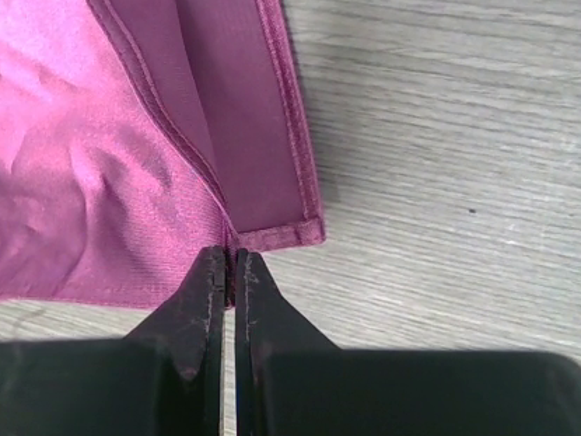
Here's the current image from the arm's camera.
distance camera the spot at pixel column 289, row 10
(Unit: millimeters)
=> 171 mm
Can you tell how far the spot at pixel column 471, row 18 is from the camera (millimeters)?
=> 161 mm
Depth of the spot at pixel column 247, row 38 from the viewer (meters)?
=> 0.175 m
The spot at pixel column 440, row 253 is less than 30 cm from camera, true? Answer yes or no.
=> yes
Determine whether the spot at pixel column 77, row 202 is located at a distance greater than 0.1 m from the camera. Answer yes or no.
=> yes
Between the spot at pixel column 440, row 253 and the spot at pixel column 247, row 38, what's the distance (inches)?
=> 3.8 in
